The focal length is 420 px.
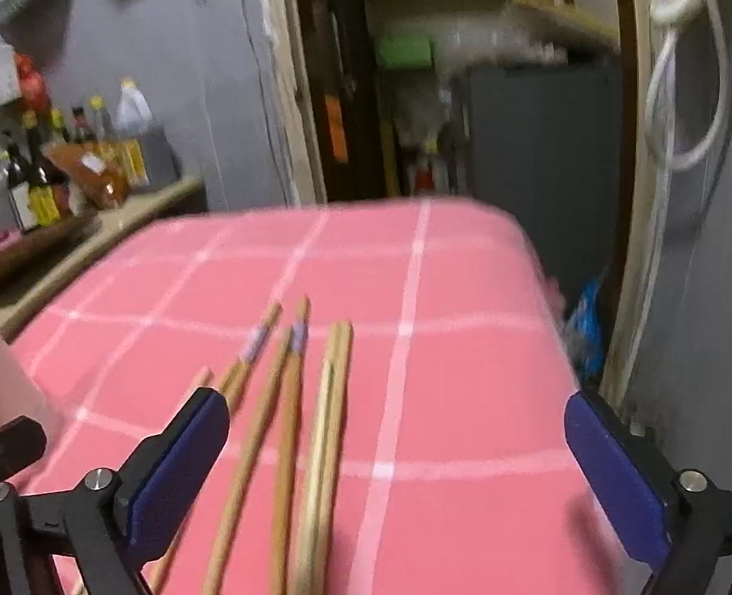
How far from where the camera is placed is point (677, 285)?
2.407 ft

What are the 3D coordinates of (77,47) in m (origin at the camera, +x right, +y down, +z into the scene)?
(-0.721, -0.587, 0.692)

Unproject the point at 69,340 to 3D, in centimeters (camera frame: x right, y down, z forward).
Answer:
(-27.0, 4.3, 30.6)

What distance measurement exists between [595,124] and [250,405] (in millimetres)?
1131

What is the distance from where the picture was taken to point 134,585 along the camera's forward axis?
45mm

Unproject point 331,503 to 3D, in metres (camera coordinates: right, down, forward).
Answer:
(-0.017, 0.094, 0.173)

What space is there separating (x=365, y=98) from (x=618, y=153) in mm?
892

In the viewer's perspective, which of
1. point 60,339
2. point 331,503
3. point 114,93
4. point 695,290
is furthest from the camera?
point 114,93

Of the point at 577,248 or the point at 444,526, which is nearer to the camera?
the point at 444,526

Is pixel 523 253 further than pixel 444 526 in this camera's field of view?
Yes

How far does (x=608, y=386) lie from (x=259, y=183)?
3.330ft

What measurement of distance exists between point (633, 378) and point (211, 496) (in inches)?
41.83

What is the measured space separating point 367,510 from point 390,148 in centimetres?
171.0

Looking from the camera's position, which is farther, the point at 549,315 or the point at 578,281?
the point at 578,281

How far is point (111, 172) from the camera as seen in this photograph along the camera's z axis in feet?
2.420

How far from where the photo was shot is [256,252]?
0.386 metres

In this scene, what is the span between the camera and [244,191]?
83.6 cm

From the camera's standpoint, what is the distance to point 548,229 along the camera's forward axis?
1.116 meters

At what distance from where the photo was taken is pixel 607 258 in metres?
1.129

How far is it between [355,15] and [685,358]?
4.910 ft

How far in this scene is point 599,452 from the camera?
0.084 meters

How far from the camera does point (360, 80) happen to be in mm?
1354

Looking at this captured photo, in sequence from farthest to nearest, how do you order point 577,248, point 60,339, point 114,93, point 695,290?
point 577,248 > point 114,93 > point 695,290 > point 60,339
